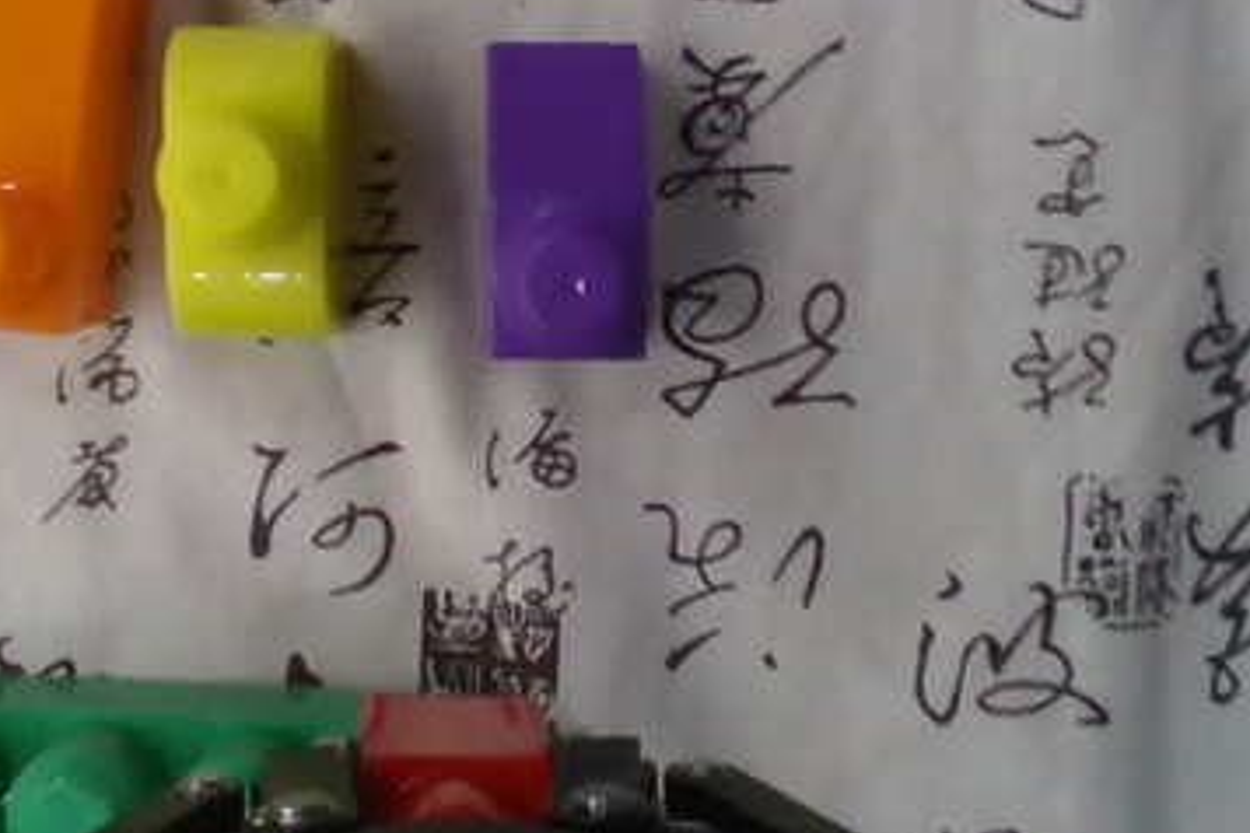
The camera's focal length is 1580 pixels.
teleop here, will the purple brick at pixel (565, 145) fit between the pads at 1.8cm open? Reply YES or NO.

NO

What's the distance from my viewpoint to the purple brick at pixel (565, 145) (cm)?

30.1

